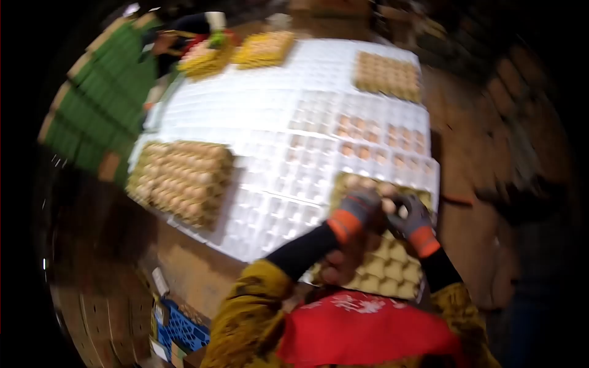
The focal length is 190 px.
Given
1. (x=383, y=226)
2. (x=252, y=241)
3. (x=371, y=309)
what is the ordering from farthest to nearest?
(x=252, y=241), (x=383, y=226), (x=371, y=309)

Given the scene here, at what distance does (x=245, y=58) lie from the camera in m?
0.842

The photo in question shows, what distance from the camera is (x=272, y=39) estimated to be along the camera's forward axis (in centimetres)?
82.6

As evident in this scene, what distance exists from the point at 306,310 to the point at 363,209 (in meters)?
0.226

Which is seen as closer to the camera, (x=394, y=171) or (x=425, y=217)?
(x=425, y=217)

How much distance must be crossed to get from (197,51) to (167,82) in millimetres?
449

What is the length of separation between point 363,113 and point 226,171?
0.559 metres

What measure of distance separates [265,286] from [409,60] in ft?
3.661

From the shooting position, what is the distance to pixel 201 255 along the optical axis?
1.510m

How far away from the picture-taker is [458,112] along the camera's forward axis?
5.357 feet

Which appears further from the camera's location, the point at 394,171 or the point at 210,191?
the point at 394,171

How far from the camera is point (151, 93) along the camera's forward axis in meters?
0.864

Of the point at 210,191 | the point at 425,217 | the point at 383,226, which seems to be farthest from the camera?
the point at 210,191

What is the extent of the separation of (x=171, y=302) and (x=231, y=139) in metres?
2.072

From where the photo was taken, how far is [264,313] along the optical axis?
0.744ft

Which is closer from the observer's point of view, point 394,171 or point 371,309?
point 371,309

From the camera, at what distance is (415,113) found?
2.147 ft

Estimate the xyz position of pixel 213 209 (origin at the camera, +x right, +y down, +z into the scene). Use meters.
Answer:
(-0.334, 0.067, 0.567)

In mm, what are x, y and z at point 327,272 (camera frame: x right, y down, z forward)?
(35, 209, 442)

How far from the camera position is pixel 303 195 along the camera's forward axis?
60.9 cm

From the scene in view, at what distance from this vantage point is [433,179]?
1.871ft

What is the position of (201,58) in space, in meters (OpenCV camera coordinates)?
(-0.708, -0.824, 0.826)

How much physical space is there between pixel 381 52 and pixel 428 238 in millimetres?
971
